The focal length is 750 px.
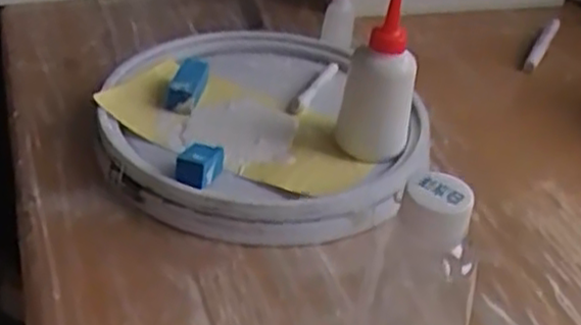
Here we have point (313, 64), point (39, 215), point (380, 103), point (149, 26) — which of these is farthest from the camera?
point (149, 26)

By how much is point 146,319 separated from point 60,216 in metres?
0.132

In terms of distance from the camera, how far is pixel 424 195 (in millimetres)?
336

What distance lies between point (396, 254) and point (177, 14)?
0.475m

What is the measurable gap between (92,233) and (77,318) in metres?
0.090

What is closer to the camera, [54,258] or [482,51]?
[54,258]

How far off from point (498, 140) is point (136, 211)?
17.23 inches

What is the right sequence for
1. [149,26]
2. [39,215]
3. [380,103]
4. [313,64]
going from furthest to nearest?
[149,26], [313,64], [380,103], [39,215]

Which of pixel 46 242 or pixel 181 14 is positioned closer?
pixel 46 242

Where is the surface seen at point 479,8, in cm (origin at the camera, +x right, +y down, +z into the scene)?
(25.0, -20.4, 98.7)

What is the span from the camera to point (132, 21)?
86.9cm

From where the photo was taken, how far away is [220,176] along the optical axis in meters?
0.595

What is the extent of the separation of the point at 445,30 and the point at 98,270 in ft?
1.748

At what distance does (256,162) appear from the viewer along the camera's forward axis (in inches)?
24.07

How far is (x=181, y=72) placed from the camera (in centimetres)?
70.7

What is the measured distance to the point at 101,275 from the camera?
539 millimetres

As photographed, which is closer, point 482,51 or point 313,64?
point 313,64

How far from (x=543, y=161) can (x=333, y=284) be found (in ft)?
1.244

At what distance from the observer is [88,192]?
60.7cm

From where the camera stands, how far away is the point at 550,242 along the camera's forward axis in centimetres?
60.8

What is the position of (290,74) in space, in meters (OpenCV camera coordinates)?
(0.000, -0.092, 0.783)

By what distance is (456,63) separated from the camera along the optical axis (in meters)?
0.862

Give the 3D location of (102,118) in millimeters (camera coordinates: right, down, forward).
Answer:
(-161, -38, 641)
